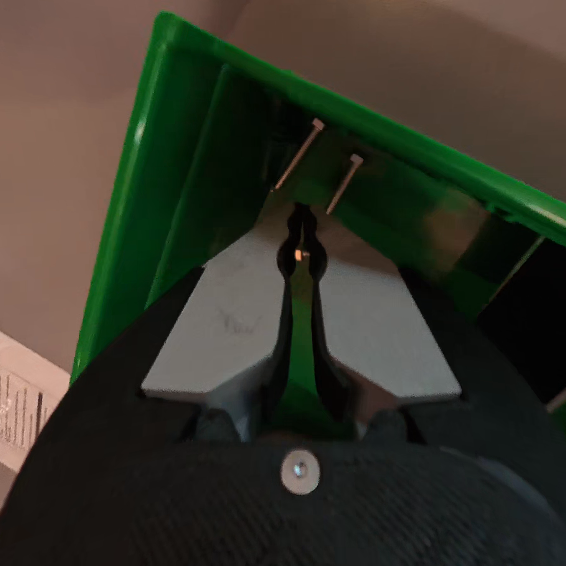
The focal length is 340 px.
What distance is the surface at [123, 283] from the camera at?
Around 5 in.

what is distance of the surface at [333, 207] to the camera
About 7 in.

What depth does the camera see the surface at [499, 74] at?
Maybe 5 in.

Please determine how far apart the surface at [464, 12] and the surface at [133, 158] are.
Just about 6 in.

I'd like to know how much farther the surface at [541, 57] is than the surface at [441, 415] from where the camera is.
2 in.

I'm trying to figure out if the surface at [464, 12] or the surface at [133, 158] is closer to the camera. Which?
The surface at [133, 158] is the nearer one.

